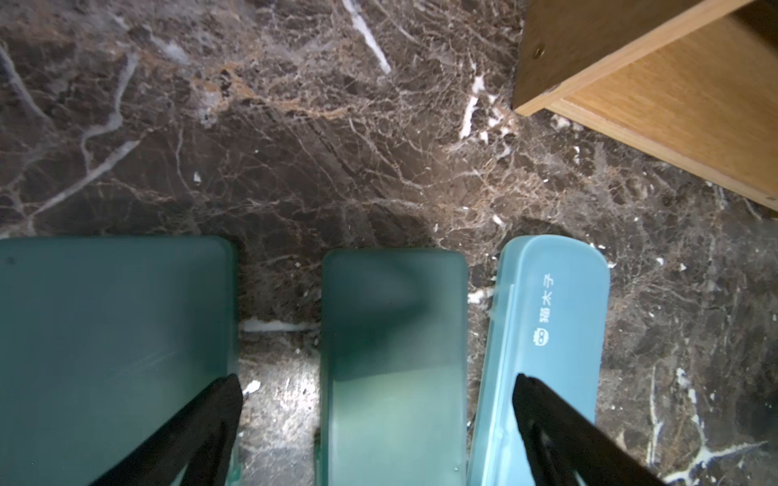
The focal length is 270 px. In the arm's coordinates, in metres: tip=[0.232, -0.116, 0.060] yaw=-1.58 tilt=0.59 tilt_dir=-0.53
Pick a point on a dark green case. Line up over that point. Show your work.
Dark green case: pixel (391, 320)
Spot straight below the gripper: (366, 363)
Error right in the image ≈ 0.012 m
Error up in the image ≈ 0.017 m
Image right, in the arm's axes = (cos(yaw), sin(yaw)) = (cos(-1.58), sin(-1.58)) = (-0.009, -1.000)
Image up, in the arm's axes = (-sin(yaw), cos(yaw)) = (1.000, -0.009)
Move = error right × image right + error up × image up = 0.012 × (-0.009, -1.000) + 0.017 × (1.000, -0.009) = (0.017, -0.012) m
Target = tip + move = (0.232, -0.116) + (0.017, -0.012) = (0.249, -0.128) m
Distance to move = √(0.017² + (-0.012)²) = 0.021 m
Lined up already (within 0.02 m)? 0.021 ≥ 0.02, so no
